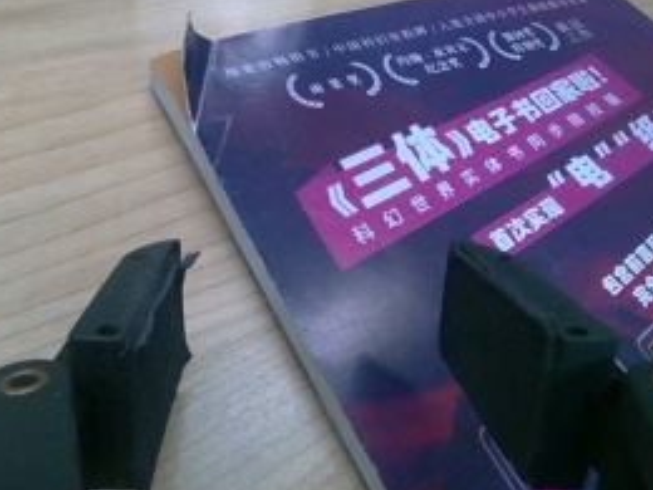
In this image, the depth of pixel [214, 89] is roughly 14.8 centimeters.
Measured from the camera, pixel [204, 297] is 12.7 centimeters away.
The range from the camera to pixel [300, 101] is 15.4 centimeters.
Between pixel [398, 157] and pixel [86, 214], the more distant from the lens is pixel [398, 157].
